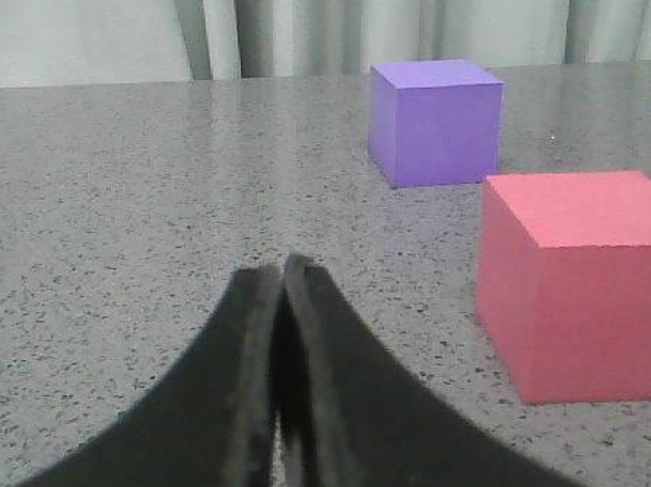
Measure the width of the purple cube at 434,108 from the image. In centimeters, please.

About 7.7 centimetres

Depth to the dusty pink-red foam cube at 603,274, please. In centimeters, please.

About 22.3 centimetres

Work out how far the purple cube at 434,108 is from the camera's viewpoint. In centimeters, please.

About 39.7 centimetres

